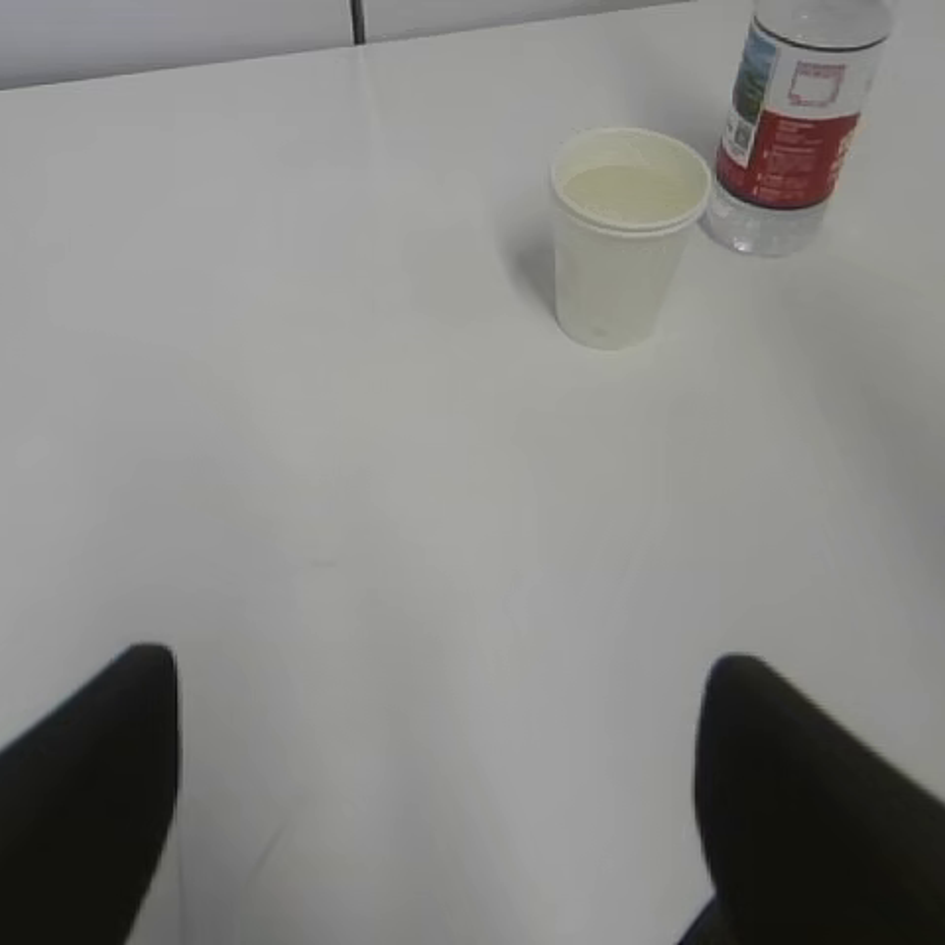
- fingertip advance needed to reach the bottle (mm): 397
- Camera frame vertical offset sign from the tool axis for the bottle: up
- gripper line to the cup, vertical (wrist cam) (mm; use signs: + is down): -6
